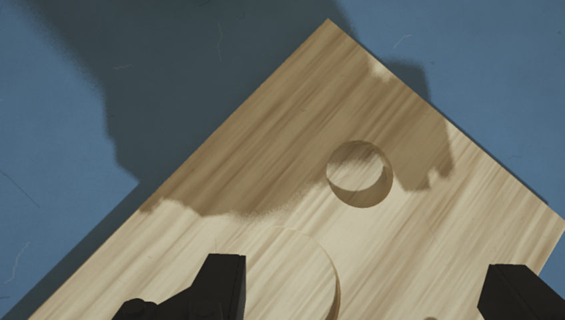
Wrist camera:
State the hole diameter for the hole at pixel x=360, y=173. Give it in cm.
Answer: 3
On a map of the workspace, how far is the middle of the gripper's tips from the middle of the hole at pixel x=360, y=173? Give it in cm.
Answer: 4
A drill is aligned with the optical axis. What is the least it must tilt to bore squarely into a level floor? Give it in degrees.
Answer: 16
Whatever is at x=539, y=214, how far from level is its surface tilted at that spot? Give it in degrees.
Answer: 0
